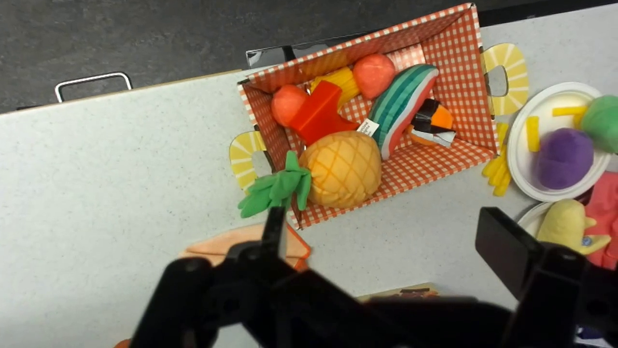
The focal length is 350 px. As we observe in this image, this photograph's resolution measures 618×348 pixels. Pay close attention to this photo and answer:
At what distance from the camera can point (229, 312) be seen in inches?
4.52

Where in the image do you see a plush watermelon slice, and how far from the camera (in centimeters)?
[402, 107], 43.0 centimeters

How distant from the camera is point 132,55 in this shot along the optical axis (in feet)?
3.98

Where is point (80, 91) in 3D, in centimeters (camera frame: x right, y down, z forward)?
(-78.5, -28.3, 121.2)

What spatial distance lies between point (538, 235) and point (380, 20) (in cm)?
101.6

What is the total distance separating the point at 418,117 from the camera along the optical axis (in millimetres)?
446

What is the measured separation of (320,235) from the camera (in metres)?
0.52

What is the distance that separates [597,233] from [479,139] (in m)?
0.31

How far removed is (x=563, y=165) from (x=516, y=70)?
18.0cm

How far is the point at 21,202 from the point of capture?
450 mm

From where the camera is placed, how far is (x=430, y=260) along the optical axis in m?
0.55

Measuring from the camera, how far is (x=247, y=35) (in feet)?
4.12

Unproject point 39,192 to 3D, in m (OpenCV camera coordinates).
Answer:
(-0.344, 0.023, 0.451)

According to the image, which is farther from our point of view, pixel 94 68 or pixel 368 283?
pixel 94 68

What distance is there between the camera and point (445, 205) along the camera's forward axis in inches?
21.00

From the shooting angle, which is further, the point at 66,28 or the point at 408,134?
the point at 66,28

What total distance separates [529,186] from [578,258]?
478mm

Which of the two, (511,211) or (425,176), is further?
(511,211)
